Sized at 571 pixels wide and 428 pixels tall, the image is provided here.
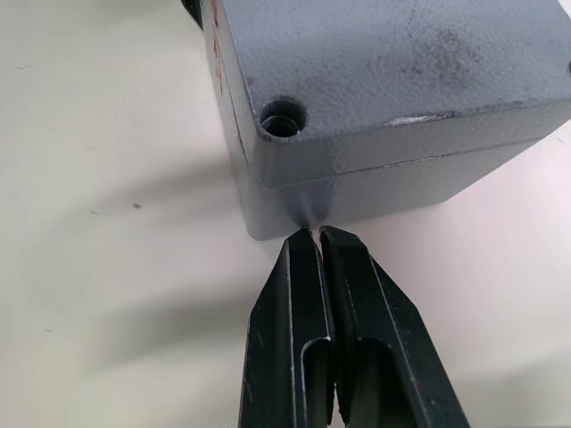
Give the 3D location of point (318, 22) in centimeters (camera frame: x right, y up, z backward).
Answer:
(0.6, 3.4, -6.2)

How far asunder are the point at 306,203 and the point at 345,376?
1.48 inches

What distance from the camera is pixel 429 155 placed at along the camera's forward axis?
0.234ft

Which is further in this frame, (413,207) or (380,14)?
(413,207)

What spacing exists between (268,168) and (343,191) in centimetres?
2.3

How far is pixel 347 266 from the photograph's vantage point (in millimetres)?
73

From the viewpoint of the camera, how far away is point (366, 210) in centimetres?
9.8

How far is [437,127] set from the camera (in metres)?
0.061

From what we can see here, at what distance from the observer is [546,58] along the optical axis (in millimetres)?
65

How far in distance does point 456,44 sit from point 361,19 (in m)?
0.018

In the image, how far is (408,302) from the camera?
0.066 meters

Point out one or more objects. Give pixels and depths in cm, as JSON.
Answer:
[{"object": "lid", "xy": [393, 80], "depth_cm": 6.0}]

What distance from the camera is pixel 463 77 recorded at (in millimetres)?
61

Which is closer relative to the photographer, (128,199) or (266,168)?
(266,168)

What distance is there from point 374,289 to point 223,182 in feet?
0.199

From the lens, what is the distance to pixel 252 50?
59mm

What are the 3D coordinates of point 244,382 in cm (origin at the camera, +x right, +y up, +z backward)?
(-0.6, -2.8, -5.5)
